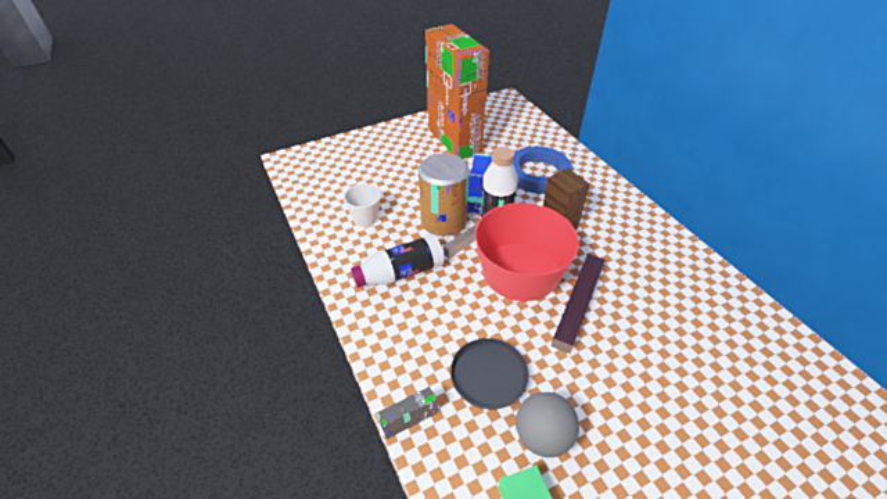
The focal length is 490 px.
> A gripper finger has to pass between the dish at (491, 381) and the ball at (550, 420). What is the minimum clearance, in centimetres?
1.6
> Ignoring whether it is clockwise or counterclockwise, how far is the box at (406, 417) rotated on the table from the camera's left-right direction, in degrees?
29
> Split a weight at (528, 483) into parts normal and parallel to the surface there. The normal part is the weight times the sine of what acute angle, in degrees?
90
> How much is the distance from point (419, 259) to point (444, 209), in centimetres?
8.9
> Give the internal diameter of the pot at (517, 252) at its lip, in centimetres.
13.5
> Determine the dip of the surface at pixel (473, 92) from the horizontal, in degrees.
90
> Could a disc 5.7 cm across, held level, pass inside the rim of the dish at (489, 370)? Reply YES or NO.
YES
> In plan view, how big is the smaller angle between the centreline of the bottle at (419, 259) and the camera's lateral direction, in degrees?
25
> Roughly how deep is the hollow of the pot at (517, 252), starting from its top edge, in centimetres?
6.9
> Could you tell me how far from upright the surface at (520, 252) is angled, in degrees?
90
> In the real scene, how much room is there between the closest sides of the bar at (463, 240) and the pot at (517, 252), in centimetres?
2.9
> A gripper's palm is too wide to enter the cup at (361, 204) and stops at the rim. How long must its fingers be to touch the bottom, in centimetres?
4.2
